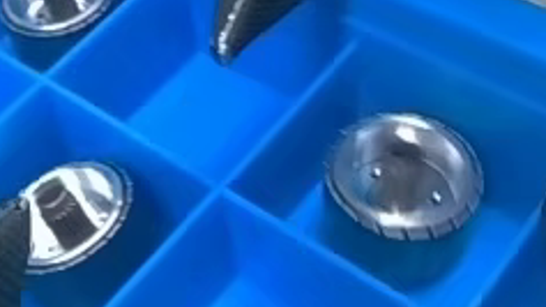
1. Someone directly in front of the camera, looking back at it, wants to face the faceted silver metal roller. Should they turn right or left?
left
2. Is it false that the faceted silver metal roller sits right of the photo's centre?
no
